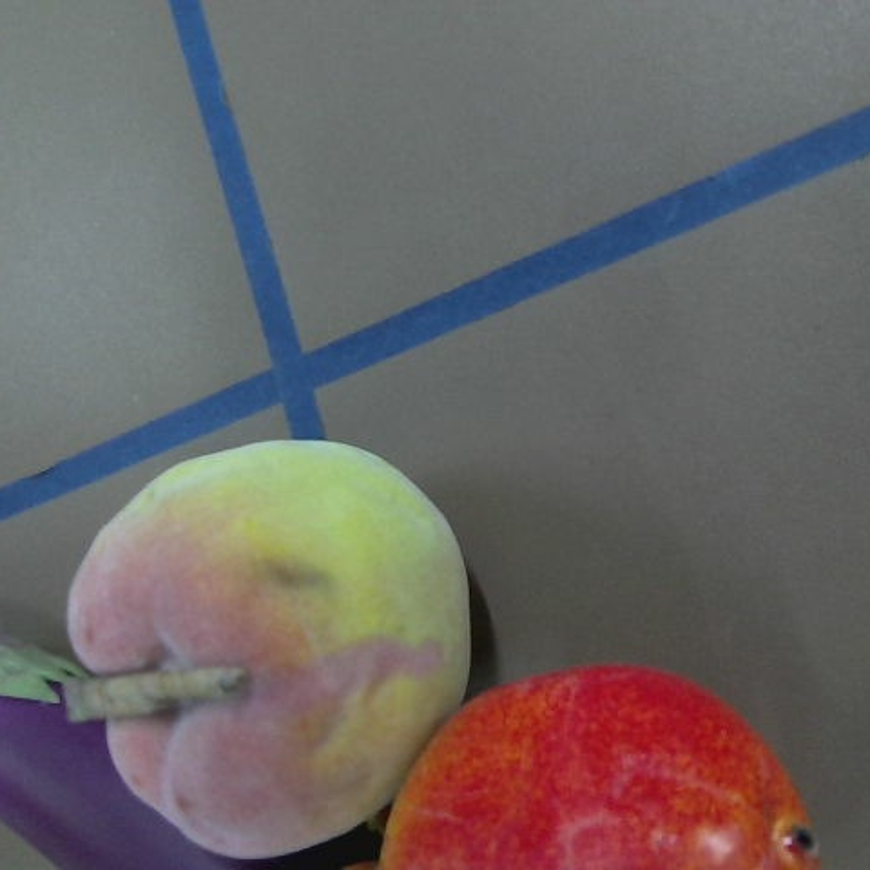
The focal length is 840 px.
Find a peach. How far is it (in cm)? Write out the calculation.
Position in the image: (278, 635)
Endpoints: (215, 453), (348, 829)
Size in pixels = √((348 - 215)² + (829 - 453)²) = 399 px
True size ≈ 7.7 cm
Distance = focal length × true size / size in pixels = 840 × 7.7 / 399 = 16.2 cm
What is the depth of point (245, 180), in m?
0.232
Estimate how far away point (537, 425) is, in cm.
20.2
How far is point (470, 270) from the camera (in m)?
0.209
